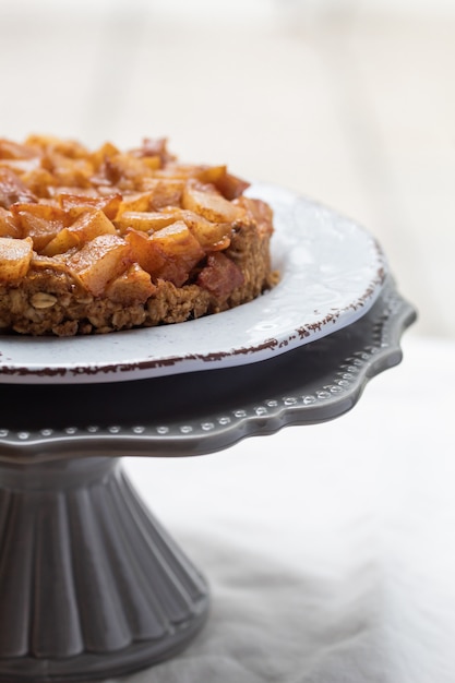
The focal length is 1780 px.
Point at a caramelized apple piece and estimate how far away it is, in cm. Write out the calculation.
Pixel: (167, 252)
Edges: (127, 240), (202, 258)
Size in pixels = √((202 − 127)² + (258 − 240)²) = 77 px
Real size ≈ 3.0 cm
Depth = focal length × real size ÷ size in pixels = 1780 × 3.0 ÷ 77 = 69.4 cm
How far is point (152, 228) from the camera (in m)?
0.706
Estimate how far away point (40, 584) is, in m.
0.778
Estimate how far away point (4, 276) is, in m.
0.666
